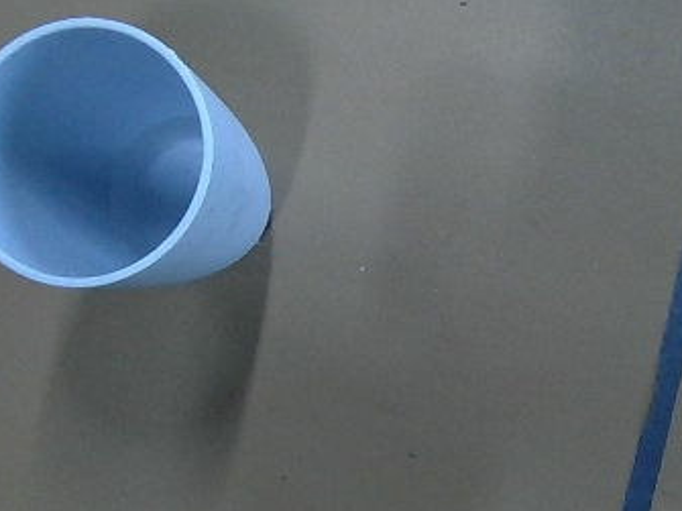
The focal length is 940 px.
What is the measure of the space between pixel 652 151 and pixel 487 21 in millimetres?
82

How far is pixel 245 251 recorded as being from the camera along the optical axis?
0.359 m

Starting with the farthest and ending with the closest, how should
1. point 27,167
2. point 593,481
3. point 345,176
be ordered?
point 345,176 > point 593,481 > point 27,167

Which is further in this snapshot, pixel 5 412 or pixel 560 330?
pixel 5 412

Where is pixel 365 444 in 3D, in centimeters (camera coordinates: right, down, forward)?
(1.0, 7.3, 36.2)

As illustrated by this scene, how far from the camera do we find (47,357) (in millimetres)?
391

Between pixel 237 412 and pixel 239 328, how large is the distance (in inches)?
1.28

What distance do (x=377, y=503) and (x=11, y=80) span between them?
0.196m

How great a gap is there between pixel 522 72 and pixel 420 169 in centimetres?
5.5

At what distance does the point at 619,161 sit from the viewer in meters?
0.350

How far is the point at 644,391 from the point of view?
34.2 centimetres

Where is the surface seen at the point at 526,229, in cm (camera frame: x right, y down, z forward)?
(7.1, -1.0, 35.6)

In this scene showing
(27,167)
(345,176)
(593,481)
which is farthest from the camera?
(345,176)

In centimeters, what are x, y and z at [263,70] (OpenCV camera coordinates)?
(-3.0, -7.4, 38.2)

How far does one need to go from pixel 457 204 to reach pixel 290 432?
11.0cm

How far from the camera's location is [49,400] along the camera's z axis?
389 mm

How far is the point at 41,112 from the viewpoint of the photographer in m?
0.318

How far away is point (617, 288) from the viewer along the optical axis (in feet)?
1.138

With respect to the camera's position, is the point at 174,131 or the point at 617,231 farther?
the point at 174,131

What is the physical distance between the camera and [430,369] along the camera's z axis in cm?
35.9

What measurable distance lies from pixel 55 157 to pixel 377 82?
0.402 feet

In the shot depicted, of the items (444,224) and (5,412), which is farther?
(5,412)

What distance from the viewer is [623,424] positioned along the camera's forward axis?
1.124ft
